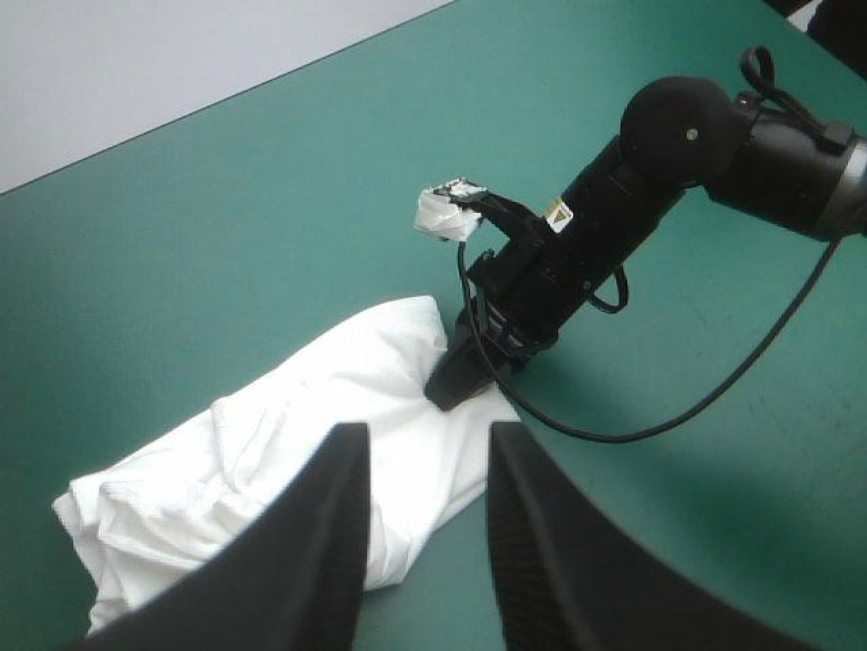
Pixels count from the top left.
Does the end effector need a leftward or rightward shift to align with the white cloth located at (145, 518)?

left

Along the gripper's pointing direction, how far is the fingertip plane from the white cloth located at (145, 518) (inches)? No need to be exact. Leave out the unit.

9

